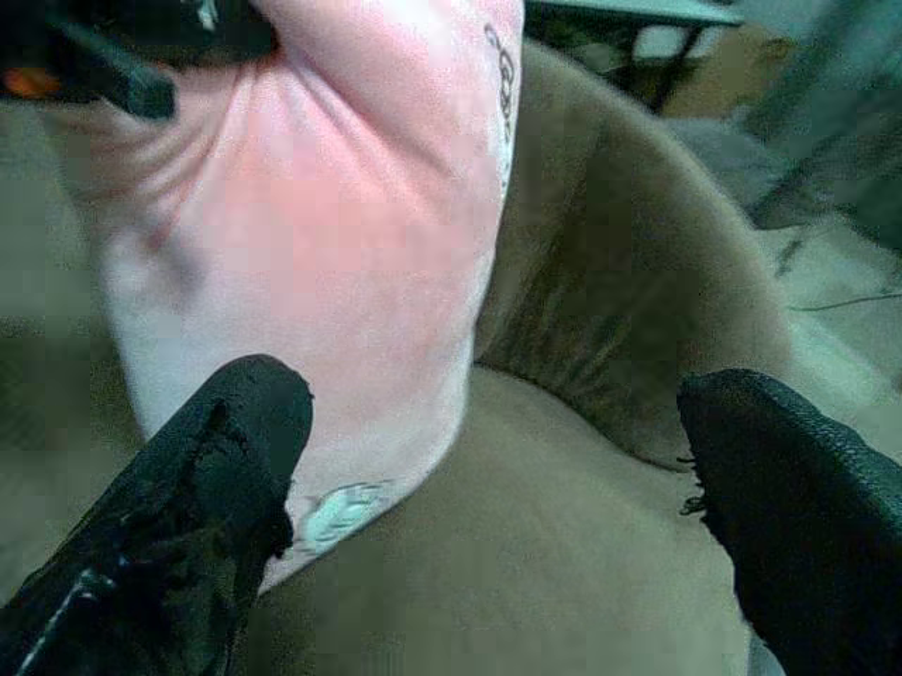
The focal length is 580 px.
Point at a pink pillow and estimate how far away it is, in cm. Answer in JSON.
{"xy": [307, 221], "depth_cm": 27.1}
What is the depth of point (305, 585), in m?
0.47
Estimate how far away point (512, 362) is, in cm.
75.1
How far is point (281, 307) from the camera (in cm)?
28.8
